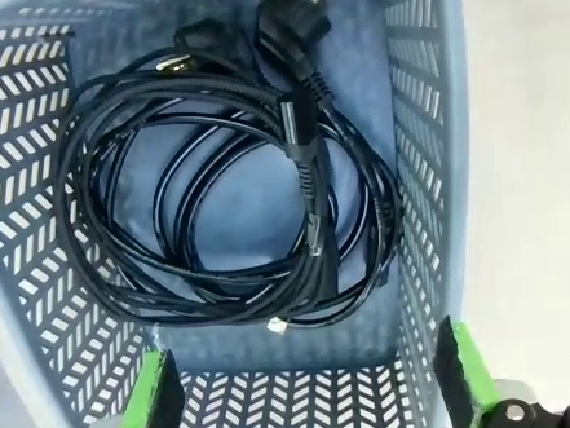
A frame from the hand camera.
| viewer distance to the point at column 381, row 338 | 344 mm |
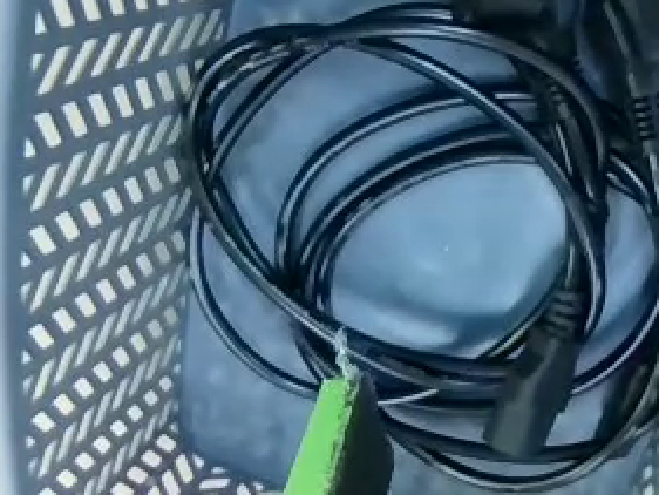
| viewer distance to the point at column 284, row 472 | 388 mm |
